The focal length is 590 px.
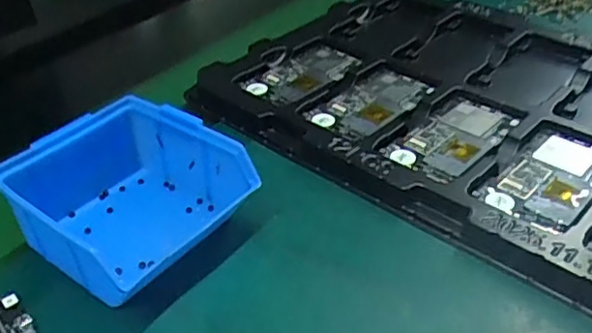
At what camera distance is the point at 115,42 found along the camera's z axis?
1319 mm

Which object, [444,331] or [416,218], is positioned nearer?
[444,331]

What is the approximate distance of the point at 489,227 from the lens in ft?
1.30

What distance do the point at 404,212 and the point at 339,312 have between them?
0.317ft

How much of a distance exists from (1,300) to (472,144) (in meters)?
0.36

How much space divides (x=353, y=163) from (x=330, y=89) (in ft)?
0.38

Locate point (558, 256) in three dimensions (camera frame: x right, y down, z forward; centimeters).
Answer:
(16.4, 5.6, 37.0)

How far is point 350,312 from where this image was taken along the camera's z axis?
0.38 meters

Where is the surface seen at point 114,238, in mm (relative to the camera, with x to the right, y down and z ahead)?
(-128, 51, 417)

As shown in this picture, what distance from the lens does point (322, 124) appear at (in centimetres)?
50.7

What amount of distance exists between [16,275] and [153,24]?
0.95 m

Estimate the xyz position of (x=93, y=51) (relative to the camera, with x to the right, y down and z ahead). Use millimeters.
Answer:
(-463, -262, 1355)

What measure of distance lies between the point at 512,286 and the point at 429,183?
9.5cm

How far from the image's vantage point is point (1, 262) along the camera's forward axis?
0.41m

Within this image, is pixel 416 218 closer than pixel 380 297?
No

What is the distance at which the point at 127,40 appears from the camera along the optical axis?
4.277ft

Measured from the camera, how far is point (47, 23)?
1.29m

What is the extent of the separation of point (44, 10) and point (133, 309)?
1078 millimetres

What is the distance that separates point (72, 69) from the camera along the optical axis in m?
1.40

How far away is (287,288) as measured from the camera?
39.2 centimetres

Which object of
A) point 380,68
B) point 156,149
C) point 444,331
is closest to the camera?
point 444,331

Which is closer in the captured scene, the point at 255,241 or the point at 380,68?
the point at 255,241

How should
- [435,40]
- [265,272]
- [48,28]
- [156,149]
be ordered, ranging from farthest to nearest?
[48,28]
[435,40]
[156,149]
[265,272]
